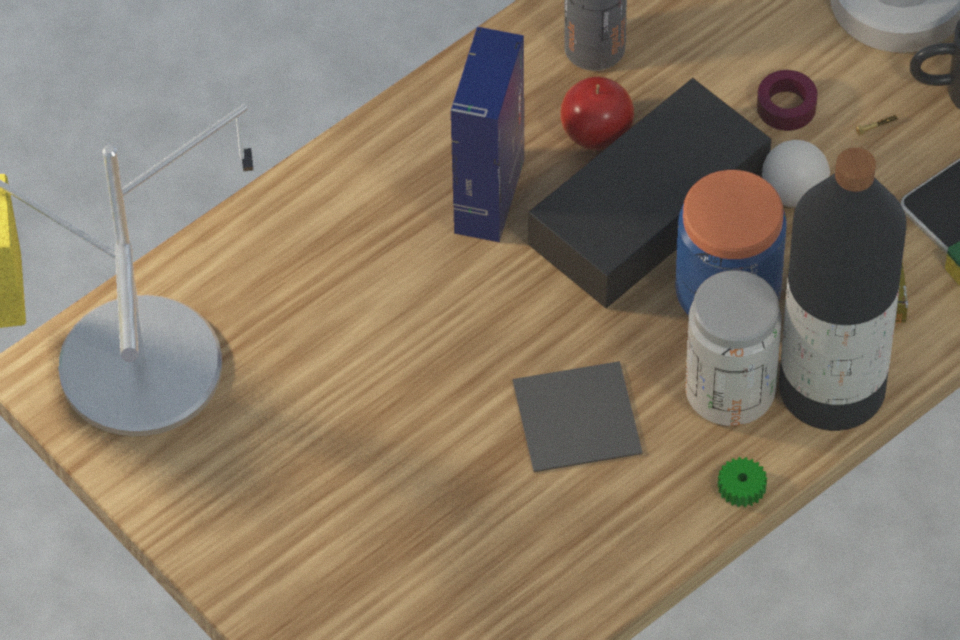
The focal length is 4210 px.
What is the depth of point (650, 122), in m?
3.547
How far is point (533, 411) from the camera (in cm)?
344.3
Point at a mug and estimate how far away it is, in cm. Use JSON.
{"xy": [941, 78], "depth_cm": 360.2}
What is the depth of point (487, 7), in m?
4.624
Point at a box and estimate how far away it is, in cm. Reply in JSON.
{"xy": [488, 133], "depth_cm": 341.4}
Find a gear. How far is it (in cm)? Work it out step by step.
Location: (742, 482)
Edges: (718, 482), (766, 482)
Apparent size = 766 - 718 = 48 px
Actual size ≈ 3.9 cm
Depth = focal length * actual size / apparent size = 4210 * 3.9 / 48 = 342.1 cm
